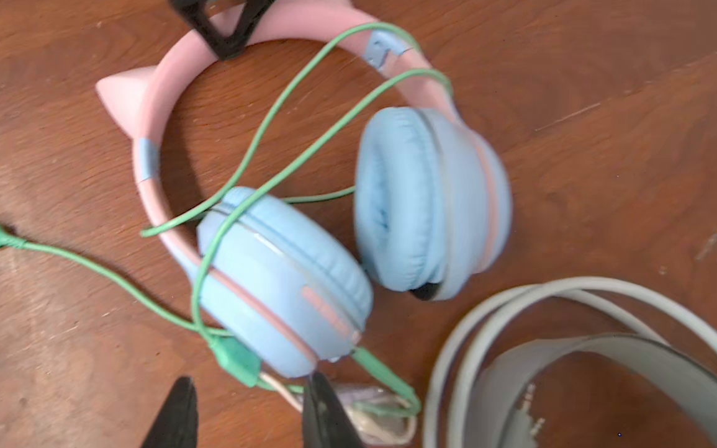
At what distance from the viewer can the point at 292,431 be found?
242 mm

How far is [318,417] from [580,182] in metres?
0.280

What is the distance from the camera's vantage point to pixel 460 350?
277 millimetres

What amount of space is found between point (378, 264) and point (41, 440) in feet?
0.636

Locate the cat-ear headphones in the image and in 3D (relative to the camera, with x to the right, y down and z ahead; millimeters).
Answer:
[284, 273], at (-31, 18, 172)

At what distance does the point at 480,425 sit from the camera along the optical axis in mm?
229

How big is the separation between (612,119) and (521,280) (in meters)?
0.128

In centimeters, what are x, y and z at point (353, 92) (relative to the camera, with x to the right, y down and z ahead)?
(-0.5, -8.1, 27.3)

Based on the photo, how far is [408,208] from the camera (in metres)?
0.196

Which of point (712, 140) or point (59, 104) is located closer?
point (59, 104)

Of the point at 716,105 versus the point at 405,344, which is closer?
the point at 405,344

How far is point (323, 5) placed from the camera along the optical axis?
24.6 centimetres

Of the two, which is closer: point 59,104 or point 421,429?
point 59,104

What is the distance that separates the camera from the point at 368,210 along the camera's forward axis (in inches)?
8.98

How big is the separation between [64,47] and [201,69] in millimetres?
89

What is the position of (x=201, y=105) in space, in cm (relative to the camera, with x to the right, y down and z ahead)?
(-9.7, -6.9, 24.0)

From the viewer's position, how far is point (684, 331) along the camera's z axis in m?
0.325

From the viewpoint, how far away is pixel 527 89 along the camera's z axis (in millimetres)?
313
